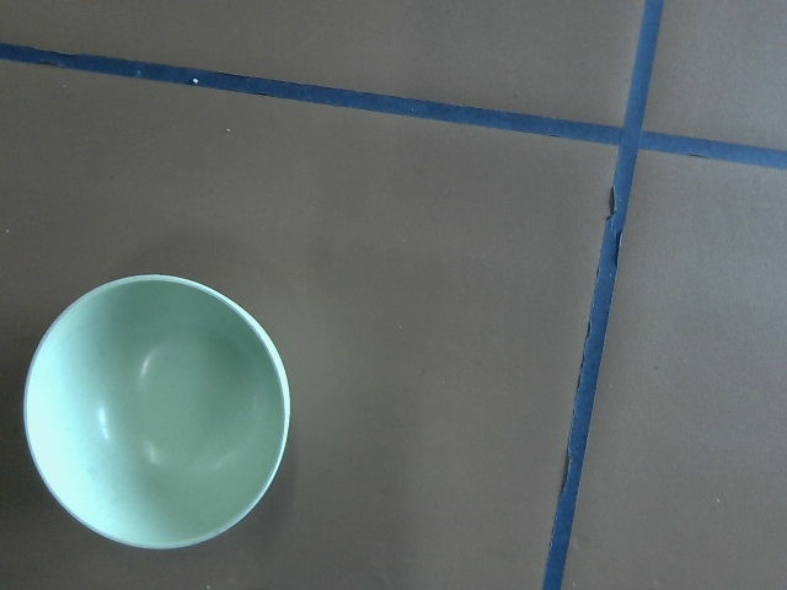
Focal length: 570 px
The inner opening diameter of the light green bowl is 12.7 centimeters.
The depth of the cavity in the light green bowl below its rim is 4.4 centimeters.
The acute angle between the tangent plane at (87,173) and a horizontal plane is 0°.
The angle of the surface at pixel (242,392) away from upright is 85°.
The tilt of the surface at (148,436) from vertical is 72°.
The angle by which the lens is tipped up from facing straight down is 4°.
